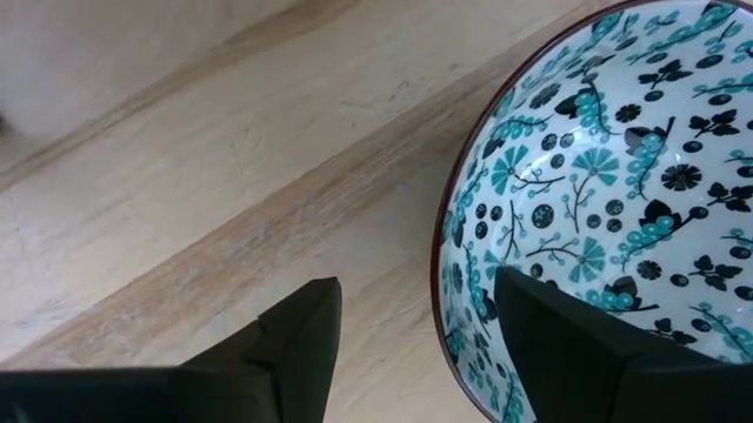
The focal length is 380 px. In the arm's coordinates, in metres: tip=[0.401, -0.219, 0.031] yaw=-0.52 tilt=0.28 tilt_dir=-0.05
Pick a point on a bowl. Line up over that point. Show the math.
Bowl: at (597, 199)
Spot straight below the gripper: (383, 245)
Offset right in the picture ≈ 0.067 m
Offset up in the picture ≈ 0.019 m
Picture right, in the arm's axes = (cos(yaw), sin(yaw)) = (cos(-0.52), sin(-0.52)) = (0.868, -0.497)
Picture up, in the arm's axes = (-sin(yaw), cos(yaw)) = (0.497, 0.868)
Move = offset right * picture right + offset up * picture up = 0.067 * (0.868, -0.497) + 0.019 * (0.497, 0.868) = (0.068, -0.017) m
Target = tip + move = (0.401, -0.219) + (0.068, -0.017) = (0.469, -0.236) m
Length of the move = sqrt(0.068^2 + (-0.017)^2) = 0.070 m
Lined up before the move (within 0.02 m)? 0.070 >= 0.02, so no
